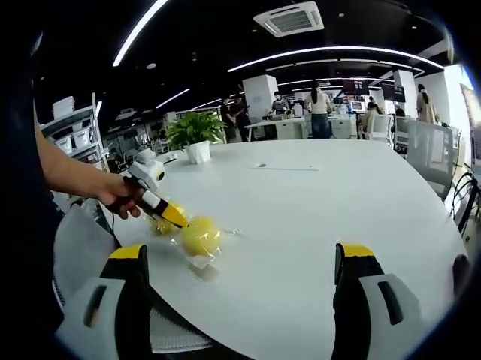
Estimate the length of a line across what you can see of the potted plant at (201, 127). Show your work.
Real size ~ 30.2 cm
Endpoints: (182, 150), (214, 113)
Apparent size = sqrt((214 - 182)**2 + (150 - 113)**2) = 49 px
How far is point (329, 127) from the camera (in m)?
2.561
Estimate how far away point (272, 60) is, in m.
3.738
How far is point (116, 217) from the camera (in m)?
0.442
